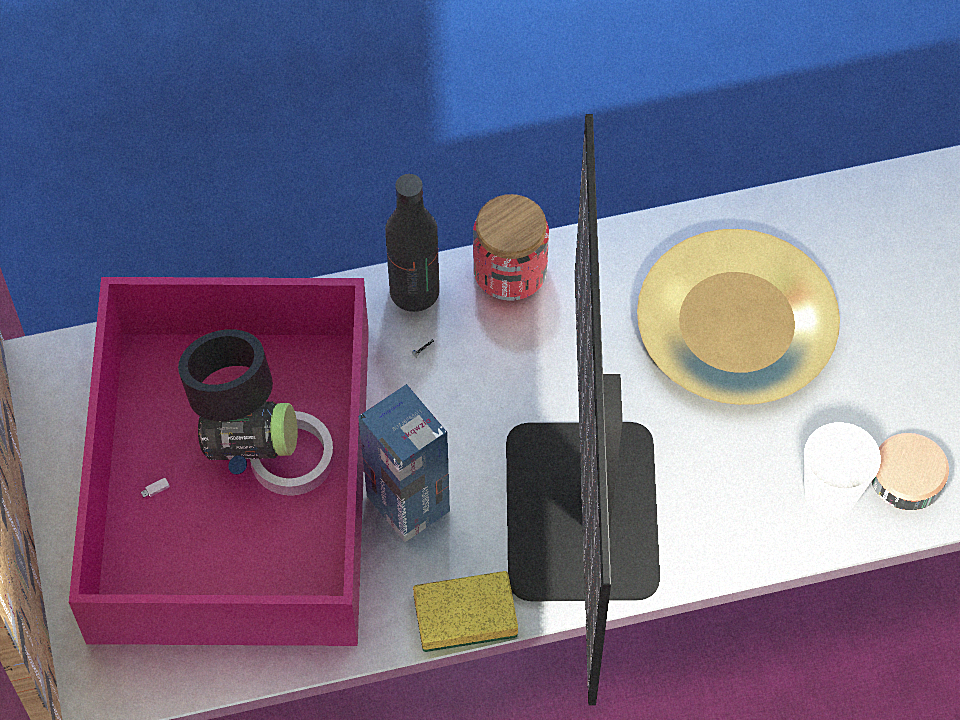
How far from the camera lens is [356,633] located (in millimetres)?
2488

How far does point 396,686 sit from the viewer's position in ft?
10.942

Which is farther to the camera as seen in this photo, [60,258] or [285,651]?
[60,258]

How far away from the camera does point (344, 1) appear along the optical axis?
277.1 centimetres

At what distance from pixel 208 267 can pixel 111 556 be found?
0.752 m

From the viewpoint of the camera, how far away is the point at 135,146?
2930mm

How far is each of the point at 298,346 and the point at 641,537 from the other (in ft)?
1.537

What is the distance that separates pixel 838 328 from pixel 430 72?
645mm

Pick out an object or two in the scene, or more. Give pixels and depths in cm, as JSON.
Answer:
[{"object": "bottle", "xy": [412, 248], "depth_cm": 259.0}]

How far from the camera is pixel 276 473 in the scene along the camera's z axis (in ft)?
8.561

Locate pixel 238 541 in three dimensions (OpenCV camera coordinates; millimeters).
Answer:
(-273, 205, 2569)

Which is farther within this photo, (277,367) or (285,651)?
(277,367)

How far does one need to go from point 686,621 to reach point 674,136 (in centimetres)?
72.5

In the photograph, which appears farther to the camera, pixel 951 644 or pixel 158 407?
pixel 951 644

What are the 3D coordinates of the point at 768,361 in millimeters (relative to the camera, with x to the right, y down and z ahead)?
(339, 2, 2677)

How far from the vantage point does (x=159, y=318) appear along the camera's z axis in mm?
2663

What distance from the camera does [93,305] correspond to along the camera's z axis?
323.9 cm

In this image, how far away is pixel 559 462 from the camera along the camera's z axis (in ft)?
8.555
